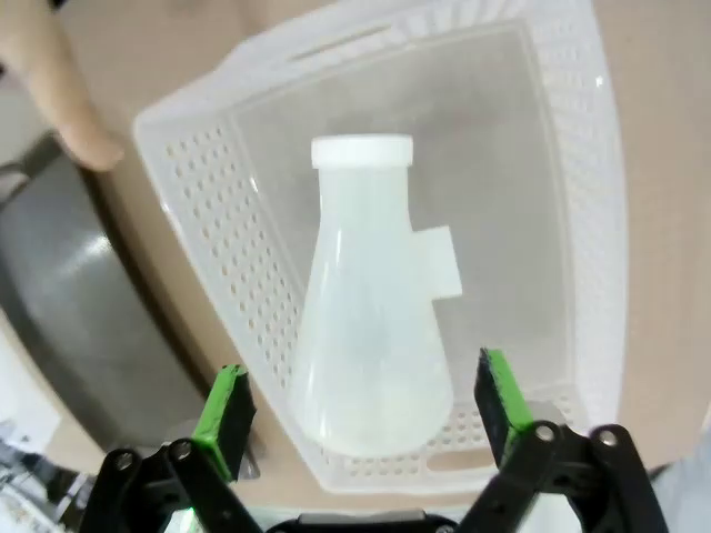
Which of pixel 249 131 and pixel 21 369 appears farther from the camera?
pixel 21 369

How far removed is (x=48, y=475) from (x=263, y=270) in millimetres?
3035

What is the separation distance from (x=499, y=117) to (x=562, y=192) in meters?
0.061

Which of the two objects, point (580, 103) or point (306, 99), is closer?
point (580, 103)

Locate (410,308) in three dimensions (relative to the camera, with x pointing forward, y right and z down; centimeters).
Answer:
(21.9, 3.0, 1.7)

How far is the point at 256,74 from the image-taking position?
0.567 ft

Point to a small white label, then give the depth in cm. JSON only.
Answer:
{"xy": [439, 261], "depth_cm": 26.1}

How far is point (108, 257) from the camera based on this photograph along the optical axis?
312 mm

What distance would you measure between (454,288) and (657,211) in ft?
0.500

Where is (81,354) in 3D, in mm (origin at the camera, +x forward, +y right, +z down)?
(396, -327, 93)

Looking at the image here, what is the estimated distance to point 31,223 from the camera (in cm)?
31.5

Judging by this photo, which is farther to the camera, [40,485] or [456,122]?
[40,485]

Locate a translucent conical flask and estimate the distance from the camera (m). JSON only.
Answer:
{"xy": [372, 334], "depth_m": 0.214}

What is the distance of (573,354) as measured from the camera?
0.903ft

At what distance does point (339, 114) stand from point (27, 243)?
14.35 inches

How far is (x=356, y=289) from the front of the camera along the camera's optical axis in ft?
0.692

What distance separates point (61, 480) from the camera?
194.5 cm

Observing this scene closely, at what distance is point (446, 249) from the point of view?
0.256 metres

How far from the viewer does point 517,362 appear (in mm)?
290
